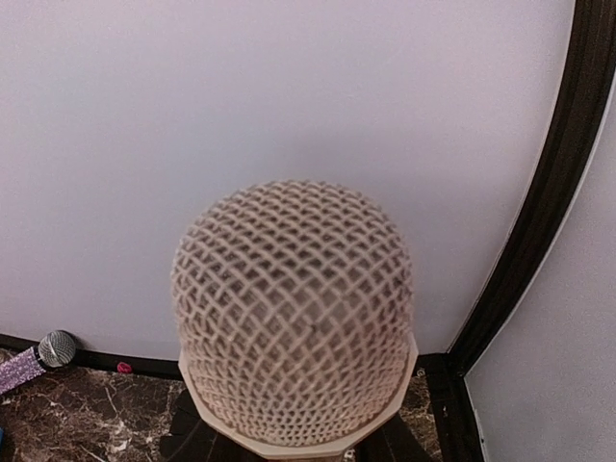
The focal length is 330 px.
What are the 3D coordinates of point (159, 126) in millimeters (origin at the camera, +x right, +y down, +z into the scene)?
(-97, -73, 208)

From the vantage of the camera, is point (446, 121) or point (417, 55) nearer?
point (417, 55)

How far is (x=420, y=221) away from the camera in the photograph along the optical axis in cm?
26.2

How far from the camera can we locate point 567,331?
8.48 inches

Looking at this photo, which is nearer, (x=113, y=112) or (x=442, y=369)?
(x=113, y=112)

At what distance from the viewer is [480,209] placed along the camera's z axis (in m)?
0.255

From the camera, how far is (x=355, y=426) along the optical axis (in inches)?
2.47

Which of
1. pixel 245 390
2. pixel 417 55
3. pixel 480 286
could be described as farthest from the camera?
pixel 480 286

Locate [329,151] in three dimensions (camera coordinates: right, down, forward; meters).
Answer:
(0.021, -0.055, 0.222)

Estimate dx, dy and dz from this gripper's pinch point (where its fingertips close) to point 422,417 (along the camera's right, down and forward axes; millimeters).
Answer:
(142, 163, 230)

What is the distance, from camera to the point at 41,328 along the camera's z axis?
0.373 meters

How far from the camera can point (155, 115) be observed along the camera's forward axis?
203mm

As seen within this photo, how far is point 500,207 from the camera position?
0.833ft

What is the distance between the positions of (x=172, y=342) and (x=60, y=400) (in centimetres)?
19.8

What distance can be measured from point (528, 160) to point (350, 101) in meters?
0.161

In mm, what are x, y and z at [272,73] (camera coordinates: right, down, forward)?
(-16, -98, 189)

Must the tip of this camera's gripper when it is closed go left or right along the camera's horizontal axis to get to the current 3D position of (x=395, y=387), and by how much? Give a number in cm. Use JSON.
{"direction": "right", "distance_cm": 2.1}

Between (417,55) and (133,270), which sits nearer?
(417,55)

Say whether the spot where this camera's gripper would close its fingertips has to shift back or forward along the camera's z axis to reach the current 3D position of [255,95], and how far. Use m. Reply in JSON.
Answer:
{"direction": "forward", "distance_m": 0.104}

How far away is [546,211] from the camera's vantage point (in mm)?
225

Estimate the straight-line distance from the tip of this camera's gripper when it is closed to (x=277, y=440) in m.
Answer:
0.034

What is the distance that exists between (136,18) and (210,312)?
0.662 feet

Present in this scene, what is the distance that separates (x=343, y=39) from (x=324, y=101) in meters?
0.042

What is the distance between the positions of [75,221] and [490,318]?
0.437 metres

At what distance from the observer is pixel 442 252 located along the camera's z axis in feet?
0.933

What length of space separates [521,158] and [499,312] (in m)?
0.174

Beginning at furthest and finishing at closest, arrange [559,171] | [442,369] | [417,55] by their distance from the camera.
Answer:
[442,369] → [559,171] → [417,55]
